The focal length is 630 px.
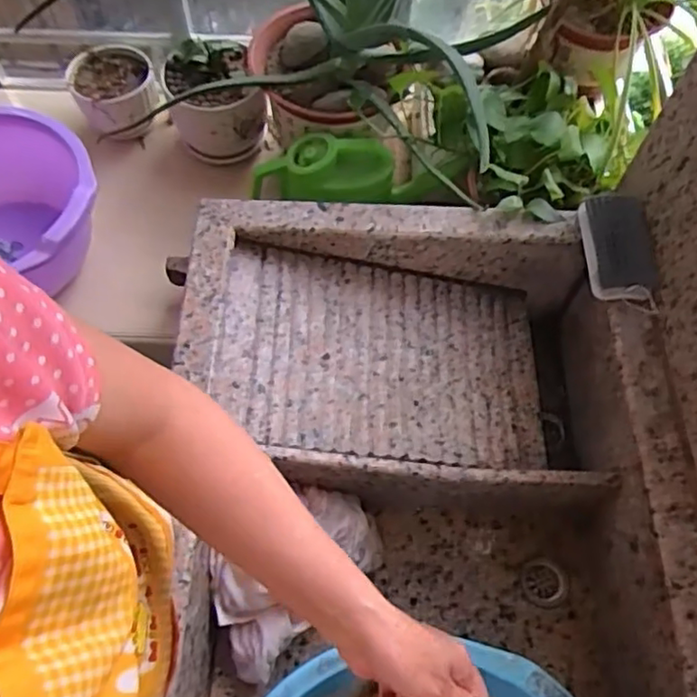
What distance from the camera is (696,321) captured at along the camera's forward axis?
64.4 centimetres

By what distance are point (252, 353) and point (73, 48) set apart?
2.522 ft

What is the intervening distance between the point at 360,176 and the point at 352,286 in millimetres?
207

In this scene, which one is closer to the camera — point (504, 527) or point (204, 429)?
point (204, 429)

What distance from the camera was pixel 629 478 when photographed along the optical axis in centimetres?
71.1

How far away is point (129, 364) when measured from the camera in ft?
1.308

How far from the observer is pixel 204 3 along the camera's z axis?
1.062m

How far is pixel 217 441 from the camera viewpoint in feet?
1.355

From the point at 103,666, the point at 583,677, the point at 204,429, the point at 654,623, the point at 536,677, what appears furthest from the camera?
the point at 583,677

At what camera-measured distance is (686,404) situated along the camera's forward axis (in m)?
0.663

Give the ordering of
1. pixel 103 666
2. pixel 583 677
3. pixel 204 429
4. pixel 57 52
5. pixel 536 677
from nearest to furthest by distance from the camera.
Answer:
pixel 103 666, pixel 204 429, pixel 536 677, pixel 583 677, pixel 57 52

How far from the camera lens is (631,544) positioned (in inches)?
27.99

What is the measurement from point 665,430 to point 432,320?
11.91 inches

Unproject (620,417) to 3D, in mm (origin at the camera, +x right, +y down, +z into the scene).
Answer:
(318, 81, 738)

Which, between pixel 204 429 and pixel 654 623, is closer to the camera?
pixel 204 429

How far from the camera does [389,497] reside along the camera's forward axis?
82.7 cm

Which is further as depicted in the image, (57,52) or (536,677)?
(57,52)

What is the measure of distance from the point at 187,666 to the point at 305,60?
2.748 ft

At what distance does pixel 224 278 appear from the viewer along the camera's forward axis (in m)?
0.733

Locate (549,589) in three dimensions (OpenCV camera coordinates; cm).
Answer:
(25.5, 30.5, 80.2)

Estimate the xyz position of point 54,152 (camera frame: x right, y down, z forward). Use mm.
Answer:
(-456, -305, 982)

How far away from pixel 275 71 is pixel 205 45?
13.9 centimetres

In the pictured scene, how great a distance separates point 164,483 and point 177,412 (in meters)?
0.049
